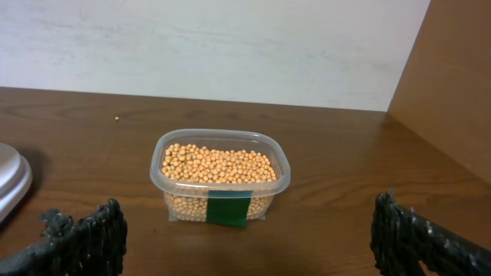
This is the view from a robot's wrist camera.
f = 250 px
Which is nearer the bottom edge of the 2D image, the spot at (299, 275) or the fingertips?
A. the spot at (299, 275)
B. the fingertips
A.
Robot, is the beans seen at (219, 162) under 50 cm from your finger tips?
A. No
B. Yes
B.
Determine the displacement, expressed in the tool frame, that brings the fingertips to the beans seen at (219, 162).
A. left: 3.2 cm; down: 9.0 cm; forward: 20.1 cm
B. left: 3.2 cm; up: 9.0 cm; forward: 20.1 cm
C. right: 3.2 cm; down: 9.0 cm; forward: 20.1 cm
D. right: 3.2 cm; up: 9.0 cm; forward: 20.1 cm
A.
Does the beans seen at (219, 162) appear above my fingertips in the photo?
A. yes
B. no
A.
